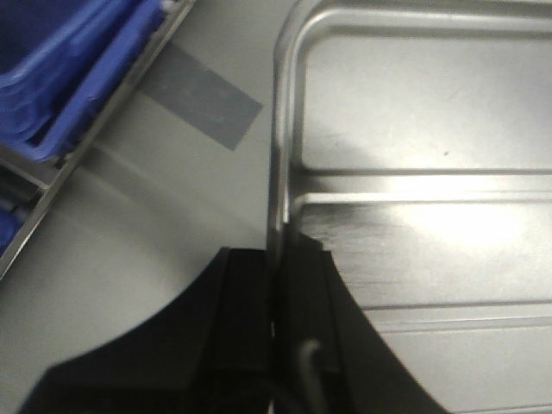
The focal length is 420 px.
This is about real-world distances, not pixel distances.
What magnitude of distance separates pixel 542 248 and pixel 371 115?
87 millimetres

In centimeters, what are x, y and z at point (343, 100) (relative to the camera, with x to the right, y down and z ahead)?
(2.6, -2.9, 14.2)

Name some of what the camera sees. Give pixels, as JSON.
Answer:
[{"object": "metal rail", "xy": [111, 110]}]

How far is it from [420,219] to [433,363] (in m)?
0.06

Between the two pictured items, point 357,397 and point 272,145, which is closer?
point 357,397

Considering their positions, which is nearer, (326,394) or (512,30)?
(326,394)

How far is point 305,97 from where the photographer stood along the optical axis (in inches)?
5.53

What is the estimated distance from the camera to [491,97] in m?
0.15

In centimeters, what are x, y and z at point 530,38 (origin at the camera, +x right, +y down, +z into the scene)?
(9.1, -5.2, 14.7)

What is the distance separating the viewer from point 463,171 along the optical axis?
0.505 ft

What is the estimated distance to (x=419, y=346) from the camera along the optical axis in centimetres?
16.8

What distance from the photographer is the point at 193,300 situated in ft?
0.28

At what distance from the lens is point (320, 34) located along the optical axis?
134 millimetres

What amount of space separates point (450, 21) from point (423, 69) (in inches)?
0.66

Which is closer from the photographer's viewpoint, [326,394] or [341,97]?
[326,394]

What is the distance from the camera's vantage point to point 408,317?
0.535 feet

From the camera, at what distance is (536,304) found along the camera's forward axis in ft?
0.56
